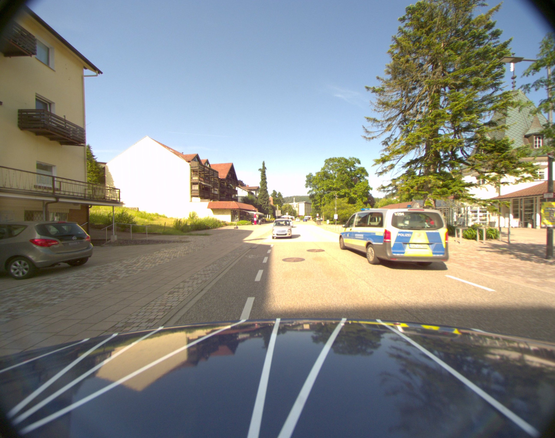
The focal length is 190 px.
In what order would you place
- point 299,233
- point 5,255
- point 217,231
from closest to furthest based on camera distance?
1. point 5,255
2. point 299,233
3. point 217,231

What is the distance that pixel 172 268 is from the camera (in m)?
6.87

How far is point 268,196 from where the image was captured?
71539 mm

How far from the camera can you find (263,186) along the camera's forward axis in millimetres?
70854

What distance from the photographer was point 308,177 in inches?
2881

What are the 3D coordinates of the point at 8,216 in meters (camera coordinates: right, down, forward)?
(-13.08, -0.22, 9.45)

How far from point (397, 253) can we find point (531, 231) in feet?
71.8

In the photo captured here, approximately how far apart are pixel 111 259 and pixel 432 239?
39.0ft

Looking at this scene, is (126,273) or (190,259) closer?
(126,273)

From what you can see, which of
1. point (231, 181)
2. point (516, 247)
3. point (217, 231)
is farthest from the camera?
point (231, 181)

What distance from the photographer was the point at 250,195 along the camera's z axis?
73.0m

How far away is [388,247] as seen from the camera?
5363 mm

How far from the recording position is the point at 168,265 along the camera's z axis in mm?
7433

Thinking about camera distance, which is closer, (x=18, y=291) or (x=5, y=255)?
(x=18, y=291)

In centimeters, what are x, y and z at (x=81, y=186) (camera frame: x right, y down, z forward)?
(-1079, -191, 1068)

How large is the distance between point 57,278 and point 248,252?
677 centimetres

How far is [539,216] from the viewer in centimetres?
677

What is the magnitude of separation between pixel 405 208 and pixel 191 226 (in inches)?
1620

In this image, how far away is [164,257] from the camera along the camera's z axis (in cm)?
885

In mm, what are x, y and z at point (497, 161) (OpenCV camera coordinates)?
(13841, -3787, 12344)

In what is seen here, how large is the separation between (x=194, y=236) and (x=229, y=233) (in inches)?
187

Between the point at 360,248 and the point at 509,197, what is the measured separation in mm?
25342

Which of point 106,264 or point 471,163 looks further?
point 471,163
